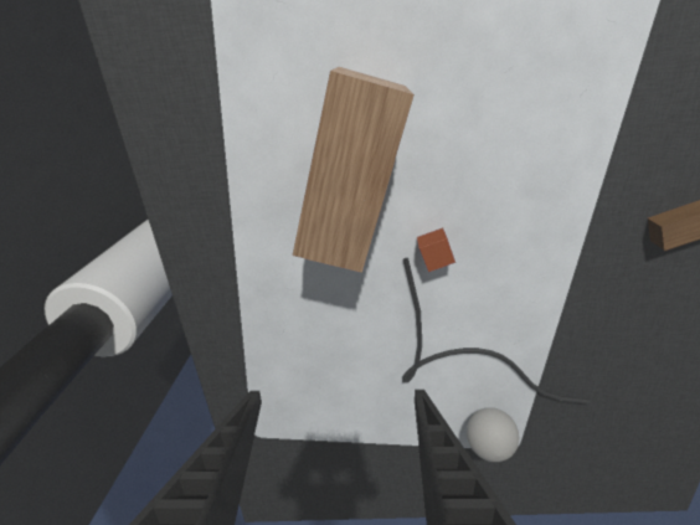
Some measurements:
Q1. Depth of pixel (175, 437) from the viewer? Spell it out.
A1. one hundred sixty-six centimetres

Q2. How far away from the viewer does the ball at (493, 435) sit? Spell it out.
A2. forty-four centimetres

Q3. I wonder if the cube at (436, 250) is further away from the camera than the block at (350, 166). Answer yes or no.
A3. yes

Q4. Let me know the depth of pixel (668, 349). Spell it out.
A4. forty-four centimetres

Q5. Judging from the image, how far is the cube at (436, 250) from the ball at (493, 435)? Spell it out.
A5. twenty-two centimetres

